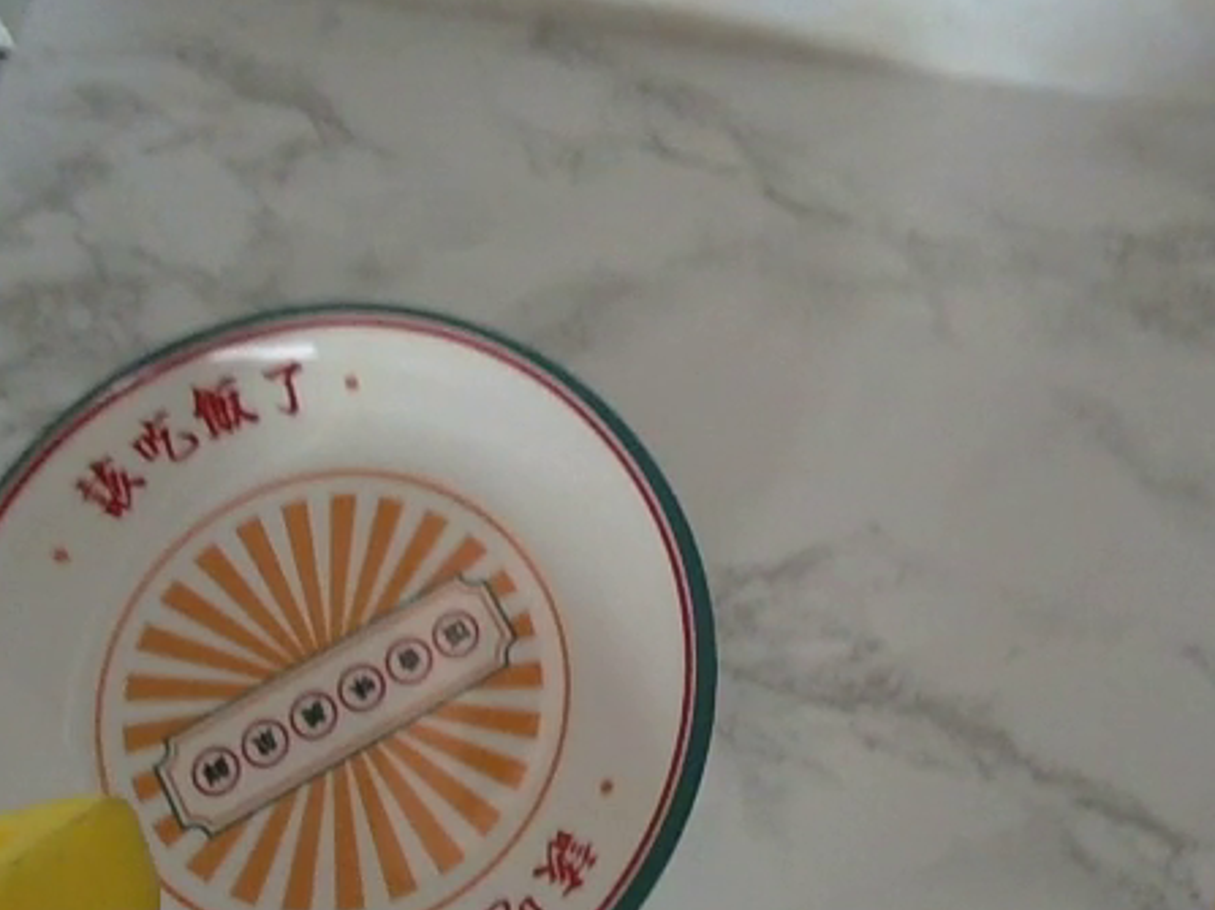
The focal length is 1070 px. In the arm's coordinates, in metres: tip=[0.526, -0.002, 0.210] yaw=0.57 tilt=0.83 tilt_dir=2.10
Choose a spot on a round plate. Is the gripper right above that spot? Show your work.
Round plate: at (341, 590)
Going straight down, the gripper lands at: (662, 871)
Error right in the picture: about -0.089 m
Error up in the picture: about 0.071 m
Picture right, in the arm's axes = (cos(yaw), sin(yaw)) = (cos(0.57), sin(0.57)) = (0.842, 0.540)
Picture up, in the arm's axes = (-sin(yaw), cos(yaw)) = (-0.540, 0.842)
Move = error right * picture right + error up * picture up = -0.089 * (0.842, 0.540) + 0.071 * (-0.540, 0.842) = (-0.113, 0.012) m
Goal = tip + move = (0.526, -0.002) + (-0.113, 0.012) = (0.413, 0.010) m
Length of the move = sqrt((-0.113)^2 + 0.012^2) = 0.114 m
Lined up (within 0.02 m)? 0.114 >= 0.02, so no
